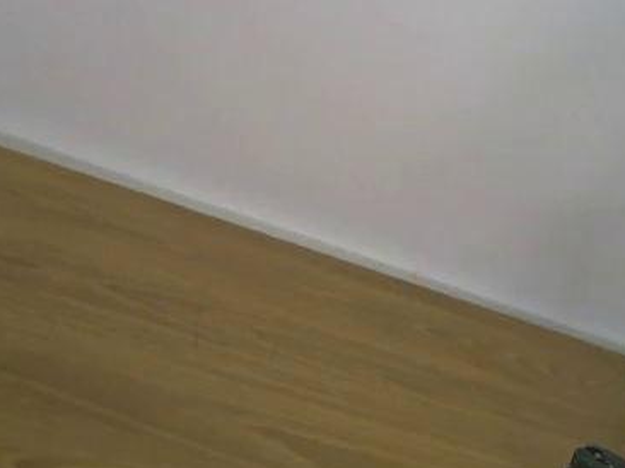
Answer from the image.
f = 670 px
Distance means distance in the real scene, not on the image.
Straight-line distance, the point at (308, 120) to the point at (279, 381): 23 cm.
Straight-line distance, the point at (511, 120) to the point at (270, 296): 25 cm.
Straight-line distance, the point at (385, 101) to the point at (270, 439): 29 cm.
Comparing the point at (270, 439) and the point at (270, 296), the more distant object is the point at (270, 296).
The point at (279, 381) has a depth from the camera of 52 cm.
From the lens, the point at (511, 120) is about 59 cm away.
